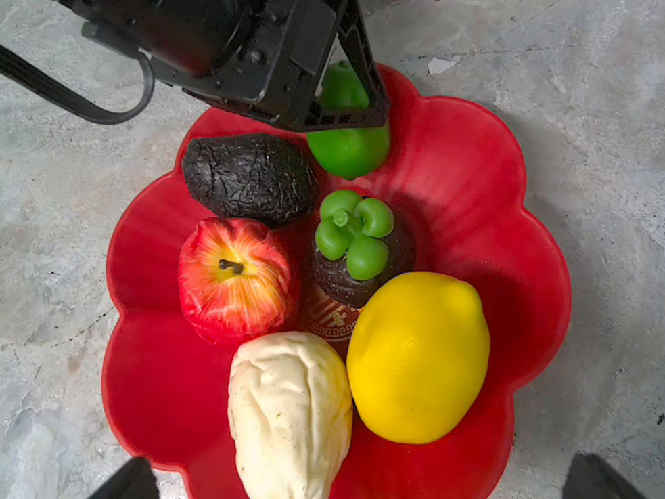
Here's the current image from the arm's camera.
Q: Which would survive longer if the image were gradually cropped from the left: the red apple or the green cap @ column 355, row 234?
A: the green cap
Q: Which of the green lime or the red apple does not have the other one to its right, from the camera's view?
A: the green lime
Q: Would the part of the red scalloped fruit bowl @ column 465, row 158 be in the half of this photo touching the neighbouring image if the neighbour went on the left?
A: no
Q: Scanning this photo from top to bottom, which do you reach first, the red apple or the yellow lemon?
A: the red apple
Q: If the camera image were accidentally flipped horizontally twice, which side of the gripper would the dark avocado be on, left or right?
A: left
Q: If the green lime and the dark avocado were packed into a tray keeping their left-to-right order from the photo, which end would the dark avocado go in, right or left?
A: left
